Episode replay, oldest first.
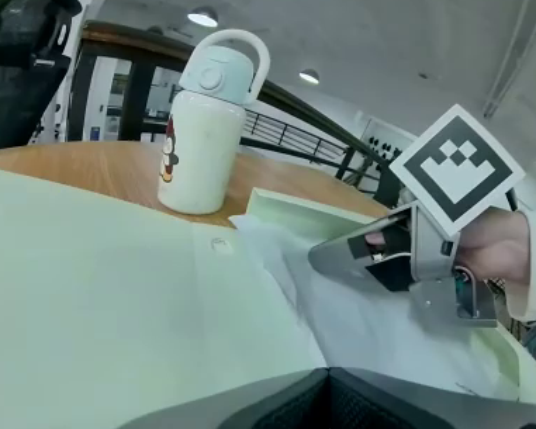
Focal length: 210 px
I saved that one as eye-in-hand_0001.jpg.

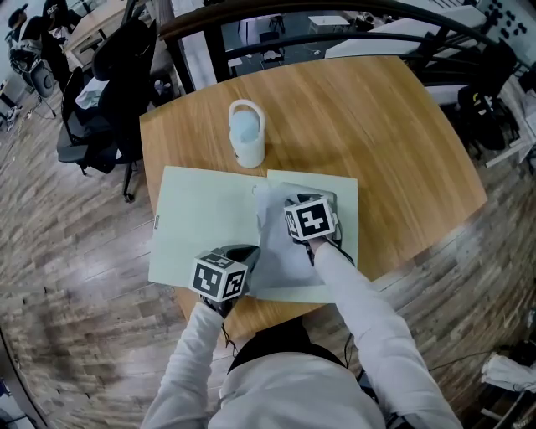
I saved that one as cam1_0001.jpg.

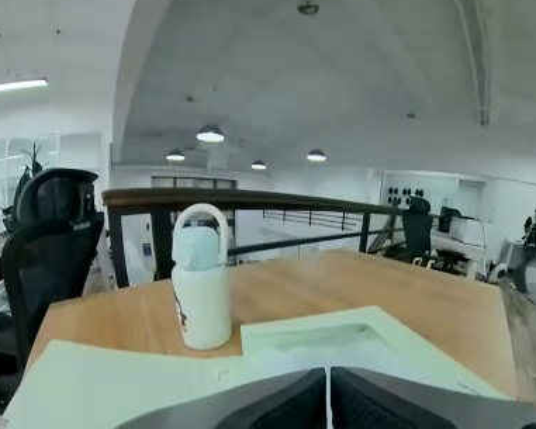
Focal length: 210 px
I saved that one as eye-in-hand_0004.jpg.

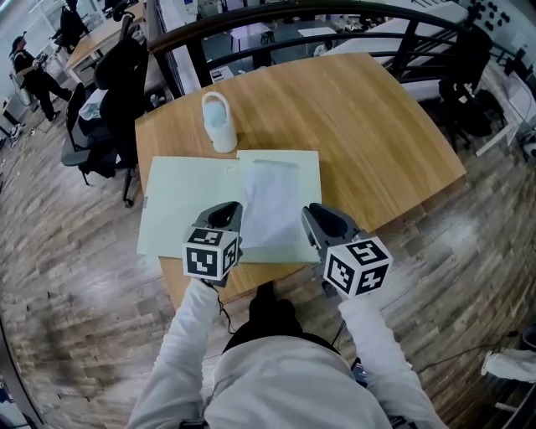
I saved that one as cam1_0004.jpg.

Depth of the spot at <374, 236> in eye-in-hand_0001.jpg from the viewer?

about 16.0 centimetres

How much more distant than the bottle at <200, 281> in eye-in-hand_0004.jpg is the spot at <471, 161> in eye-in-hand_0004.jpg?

about 331.4 centimetres

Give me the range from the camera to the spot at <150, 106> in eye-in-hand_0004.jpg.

about 407.9 centimetres

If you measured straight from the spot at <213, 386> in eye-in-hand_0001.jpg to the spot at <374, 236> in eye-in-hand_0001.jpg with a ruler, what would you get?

about 15.8 centimetres

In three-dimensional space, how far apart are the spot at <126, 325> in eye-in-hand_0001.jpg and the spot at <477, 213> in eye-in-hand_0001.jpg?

about 22.5 centimetres

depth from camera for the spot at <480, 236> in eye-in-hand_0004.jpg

about 149.3 centimetres

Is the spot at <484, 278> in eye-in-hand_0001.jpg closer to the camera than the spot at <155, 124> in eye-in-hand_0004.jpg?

yep

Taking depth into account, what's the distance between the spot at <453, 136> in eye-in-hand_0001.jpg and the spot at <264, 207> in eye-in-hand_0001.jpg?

about 19.2 centimetres

